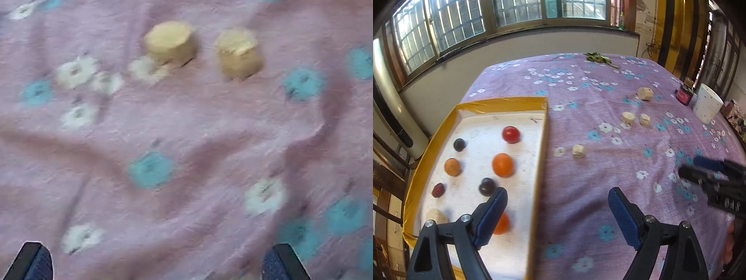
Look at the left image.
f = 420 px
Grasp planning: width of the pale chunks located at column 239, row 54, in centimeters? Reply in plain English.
The width across the pale chunks located at column 239, row 54 works out to 2.4 centimeters.
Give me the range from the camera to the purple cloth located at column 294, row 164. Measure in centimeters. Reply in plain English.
The purple cloth located at column 294, row 164 has a depth from the camera of 18.9 centimeters.
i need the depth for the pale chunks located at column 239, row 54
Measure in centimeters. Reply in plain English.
From where the picture was taken, the pale chunks located at column 239, row 54 is about 21.6 centimeters away.
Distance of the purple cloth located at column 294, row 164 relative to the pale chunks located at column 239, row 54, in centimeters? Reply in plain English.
The Euclidean distance from the pale chunks located at column 239, row 54 to the purple cloth located at column 294, row 164 measures 6.6 centimeters.
